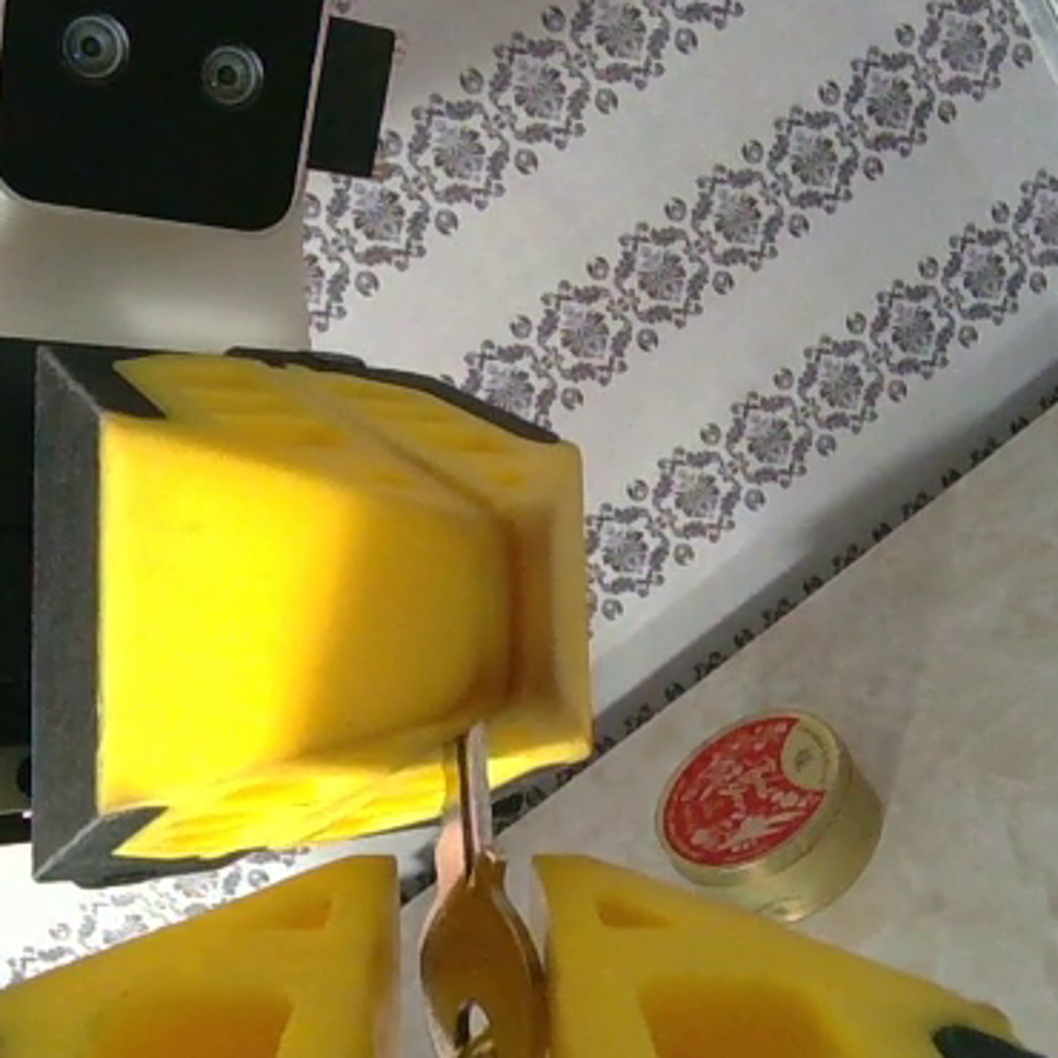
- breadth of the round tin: 91 mm
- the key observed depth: 89 mm
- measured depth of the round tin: 506 mm
